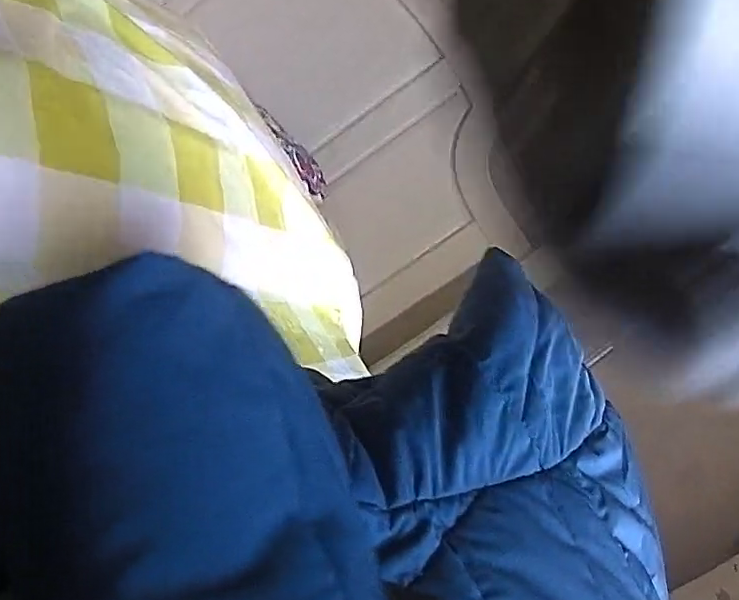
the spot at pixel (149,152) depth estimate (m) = 0.3
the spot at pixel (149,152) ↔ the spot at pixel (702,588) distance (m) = 1.2
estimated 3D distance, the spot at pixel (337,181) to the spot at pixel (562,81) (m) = 0.6
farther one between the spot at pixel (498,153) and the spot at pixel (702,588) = spot at pixel (498,153)
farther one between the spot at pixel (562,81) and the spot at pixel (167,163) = spot at pixel (562,81)
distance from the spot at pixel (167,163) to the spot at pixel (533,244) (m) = 1.1
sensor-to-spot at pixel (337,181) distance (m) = 1.3
